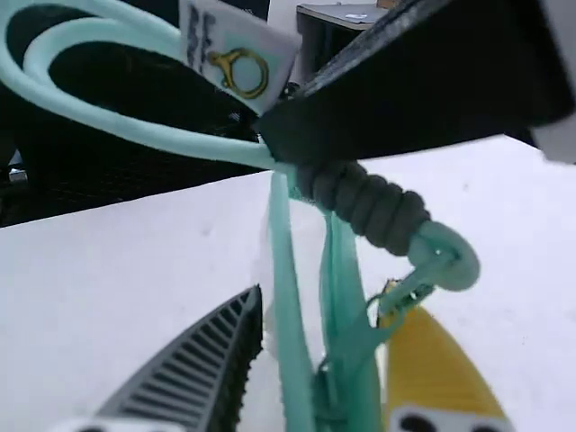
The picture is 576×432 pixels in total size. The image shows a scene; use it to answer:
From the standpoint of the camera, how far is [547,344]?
35.2cm

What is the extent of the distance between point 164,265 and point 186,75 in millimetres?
483

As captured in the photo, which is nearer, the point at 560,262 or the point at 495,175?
the point at 560,262

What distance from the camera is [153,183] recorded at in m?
0.856

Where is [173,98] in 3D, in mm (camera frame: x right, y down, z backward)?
(-223, -230, -792)

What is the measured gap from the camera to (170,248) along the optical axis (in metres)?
0.440

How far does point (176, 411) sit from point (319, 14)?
2.237 metres

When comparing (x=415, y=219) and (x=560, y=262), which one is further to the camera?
(x=560, y=262)

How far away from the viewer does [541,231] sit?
0.491 m

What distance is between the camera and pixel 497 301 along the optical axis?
1.287 ft

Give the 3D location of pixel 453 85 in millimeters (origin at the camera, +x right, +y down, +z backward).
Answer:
(26, -21, -65)

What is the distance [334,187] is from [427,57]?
0.062 m

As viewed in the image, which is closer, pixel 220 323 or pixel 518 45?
pixel 518 45

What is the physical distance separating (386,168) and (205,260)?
1.058 ft

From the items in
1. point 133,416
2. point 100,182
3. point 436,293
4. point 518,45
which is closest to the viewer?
point 518,45

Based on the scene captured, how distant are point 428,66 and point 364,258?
384mm

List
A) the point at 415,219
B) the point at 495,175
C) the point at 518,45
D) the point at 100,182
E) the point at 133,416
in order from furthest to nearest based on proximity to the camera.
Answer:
1. the point at 100,182
2. the point at 495,175
3. the point at 415,219
4. the point at 133,416
5. the point at 518,45

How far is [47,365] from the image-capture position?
0.318m

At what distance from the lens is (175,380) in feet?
0.289

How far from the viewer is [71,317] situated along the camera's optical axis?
35.8cm

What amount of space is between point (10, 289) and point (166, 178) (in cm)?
50.6

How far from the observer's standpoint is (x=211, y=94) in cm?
83.7

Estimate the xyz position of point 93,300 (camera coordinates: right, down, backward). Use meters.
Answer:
(-0.179, 0.077, -0.376)
